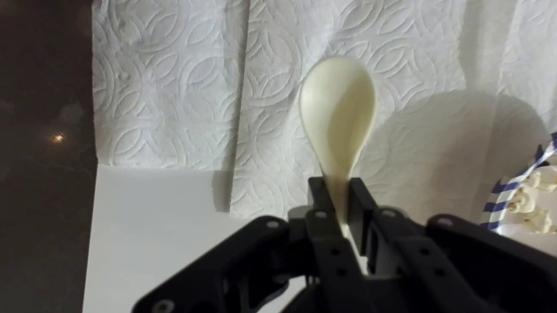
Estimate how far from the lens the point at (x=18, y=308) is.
105.4 centimetres.
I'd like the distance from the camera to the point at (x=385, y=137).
24.8 centimetres.
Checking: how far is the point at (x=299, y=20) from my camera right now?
23.5 centimetres.
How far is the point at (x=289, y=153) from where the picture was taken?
24.8 centimetres.
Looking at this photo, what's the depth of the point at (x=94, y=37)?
24.4 centimetres.
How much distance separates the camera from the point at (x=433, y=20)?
23.7 centimetres.
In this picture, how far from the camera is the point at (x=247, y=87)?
24.2 centimetres.
